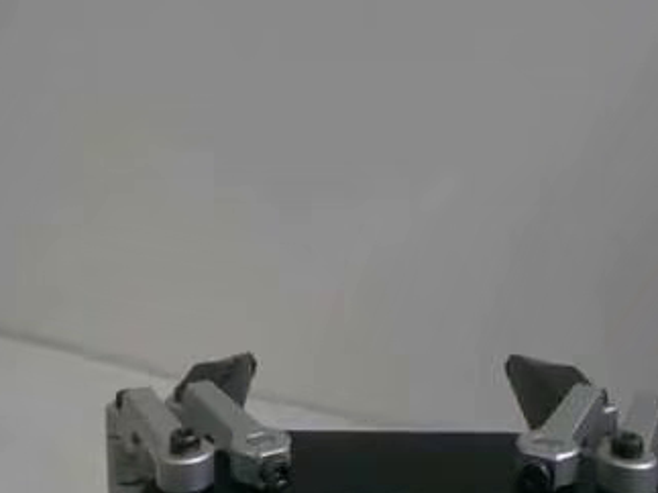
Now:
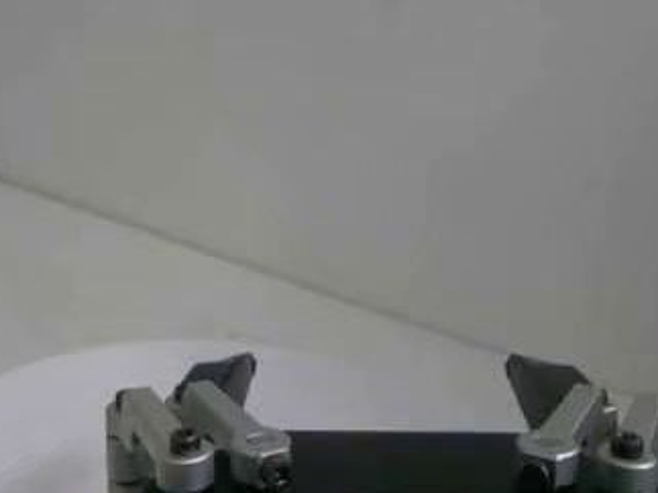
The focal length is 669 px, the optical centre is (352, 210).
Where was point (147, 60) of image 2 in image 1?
[123, 203]
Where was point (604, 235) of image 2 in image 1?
[584, 325]
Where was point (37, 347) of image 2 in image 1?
out of view
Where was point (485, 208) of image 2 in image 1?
[467, 312]
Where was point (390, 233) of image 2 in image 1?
[378, 344]
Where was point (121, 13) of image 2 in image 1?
[93, 162]
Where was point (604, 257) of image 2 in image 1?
[587, 346]
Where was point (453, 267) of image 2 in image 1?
[443, 371]
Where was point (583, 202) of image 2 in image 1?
[560, 296]
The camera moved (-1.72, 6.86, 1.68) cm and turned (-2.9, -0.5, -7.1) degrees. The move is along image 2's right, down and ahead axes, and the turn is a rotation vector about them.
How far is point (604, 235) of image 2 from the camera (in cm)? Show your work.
In image 1: (584, 325)
Lens distortion: small
With the camera's turn undone = (584, 325) rotated by (2.9, 0.5, 7.1) degrees = (575, 319)
Parallax in y = 319 - 235 = 84 px
Pixels from centre = 319 - 210 = 109 px
Depth = (focal length * move down - pixels from centre * move ahead) / parallax = (669 * 6.86 - 109 * 1.68) / 84 = (4589.34 - 183.12) / 84 = 4406.22 / 84 = 52.5 cm
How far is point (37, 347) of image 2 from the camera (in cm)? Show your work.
In image 1: out of view, so can't triangulate
Depth ≈ 38.8 cm
